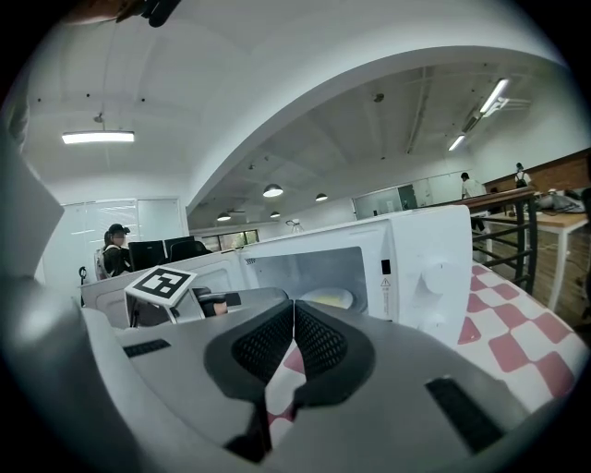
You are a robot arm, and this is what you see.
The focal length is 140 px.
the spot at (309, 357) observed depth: 0.08 m.
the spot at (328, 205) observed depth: 5.57 m.
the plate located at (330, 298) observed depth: 0.35 m.
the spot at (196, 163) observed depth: 2.22 m.
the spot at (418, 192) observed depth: 3.97 m.
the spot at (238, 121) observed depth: 1.37 m.
